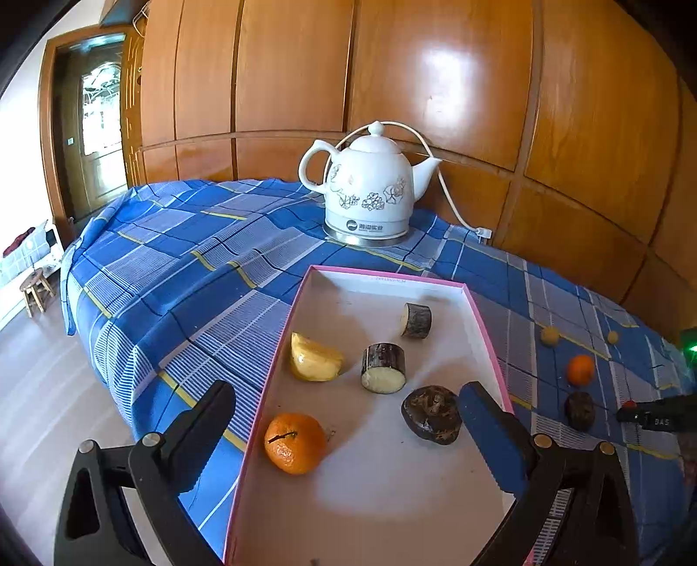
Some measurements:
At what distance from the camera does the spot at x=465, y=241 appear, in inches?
18.8 inches

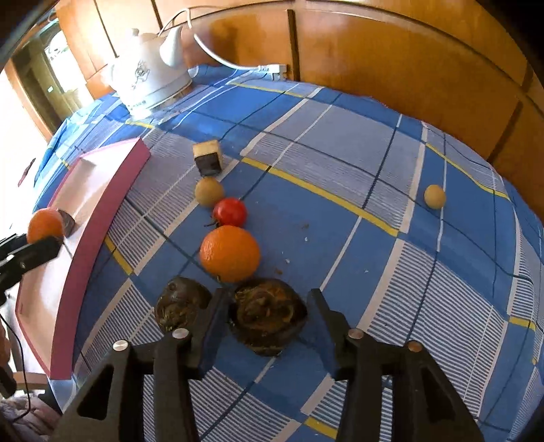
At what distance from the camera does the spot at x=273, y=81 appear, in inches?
11.6 inches

